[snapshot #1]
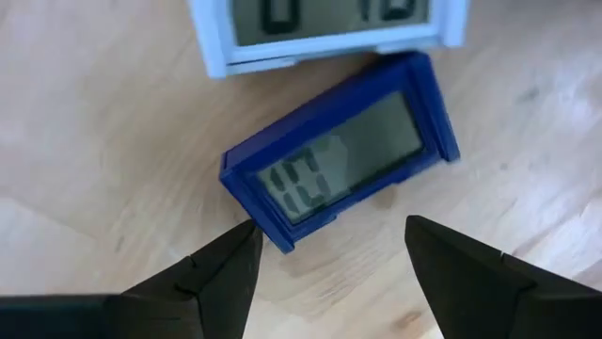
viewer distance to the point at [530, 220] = 5.1 in.
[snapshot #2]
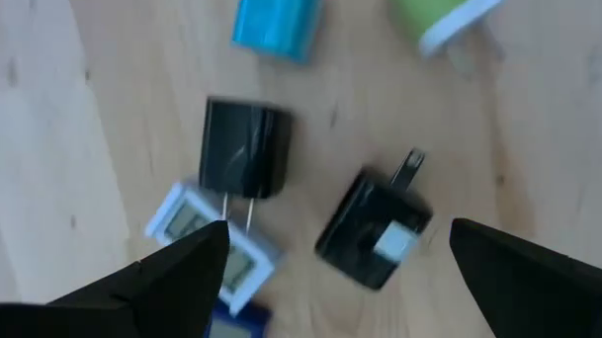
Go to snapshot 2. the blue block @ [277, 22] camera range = 4.9 in.
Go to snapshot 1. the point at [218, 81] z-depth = 3.4 in.
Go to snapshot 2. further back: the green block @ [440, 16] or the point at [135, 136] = The point at [135, 136].
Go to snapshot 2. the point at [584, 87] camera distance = 4.9 in.
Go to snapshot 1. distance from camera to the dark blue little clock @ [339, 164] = 3.4 in.
